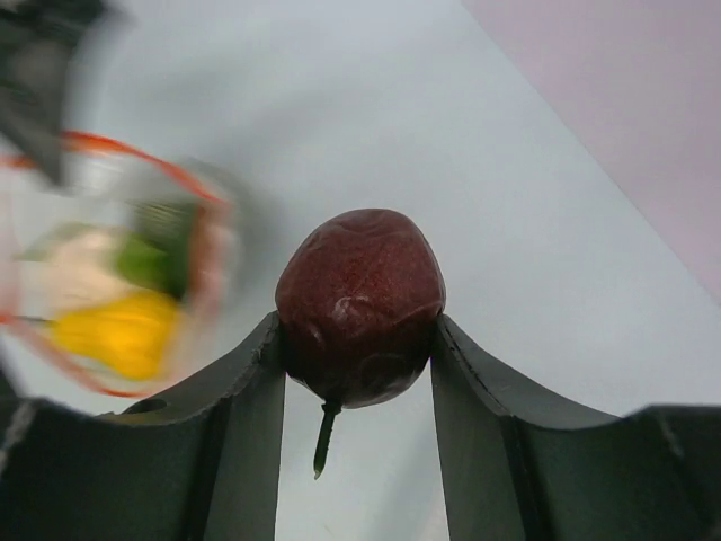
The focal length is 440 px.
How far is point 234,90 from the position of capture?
1.751ft

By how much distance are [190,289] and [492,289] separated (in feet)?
1.069

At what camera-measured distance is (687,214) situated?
1.645 feet

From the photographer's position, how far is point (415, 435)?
0.453m

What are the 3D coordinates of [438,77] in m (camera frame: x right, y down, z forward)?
(0.097, -0.249, 0.579)

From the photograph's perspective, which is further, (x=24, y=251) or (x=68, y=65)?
(x=24, y=251)

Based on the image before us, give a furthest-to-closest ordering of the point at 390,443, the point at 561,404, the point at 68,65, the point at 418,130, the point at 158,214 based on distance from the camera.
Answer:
the point at 418,130 → the point at 390,443 → the point at 158,214 → the point at 68,65 → the point at 561,404

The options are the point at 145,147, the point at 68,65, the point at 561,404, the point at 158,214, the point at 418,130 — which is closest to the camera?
the point at 561,404

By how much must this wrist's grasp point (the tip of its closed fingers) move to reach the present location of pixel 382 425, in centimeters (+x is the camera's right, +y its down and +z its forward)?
(1.9, 14.4, 30.2)

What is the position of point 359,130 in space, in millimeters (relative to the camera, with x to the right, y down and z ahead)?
(-6, -168, 542)

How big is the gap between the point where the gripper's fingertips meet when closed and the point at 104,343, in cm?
22.3

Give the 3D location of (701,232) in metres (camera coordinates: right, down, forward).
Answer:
(0.386, -0.039, 0.500)

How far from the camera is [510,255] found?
0.521 meters

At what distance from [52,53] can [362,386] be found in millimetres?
276

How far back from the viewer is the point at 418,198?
52.7cm

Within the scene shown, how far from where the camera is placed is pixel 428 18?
1.982 feet

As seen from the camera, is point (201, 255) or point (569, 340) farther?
point (569, 340)

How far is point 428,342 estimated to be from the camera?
0.137 meters

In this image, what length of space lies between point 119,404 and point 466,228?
41.2cm

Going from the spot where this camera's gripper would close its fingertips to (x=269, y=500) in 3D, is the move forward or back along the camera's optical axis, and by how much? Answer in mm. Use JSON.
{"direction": "back", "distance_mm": 43}

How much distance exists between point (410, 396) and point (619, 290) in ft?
0.934

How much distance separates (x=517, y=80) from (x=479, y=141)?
115mm

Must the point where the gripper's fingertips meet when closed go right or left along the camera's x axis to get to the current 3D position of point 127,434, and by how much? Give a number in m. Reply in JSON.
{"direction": "left", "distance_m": 0.023}

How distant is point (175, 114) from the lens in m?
0.514

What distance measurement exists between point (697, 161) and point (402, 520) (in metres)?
0.476

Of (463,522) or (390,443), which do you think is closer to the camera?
(463,522)

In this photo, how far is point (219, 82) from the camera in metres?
0.533
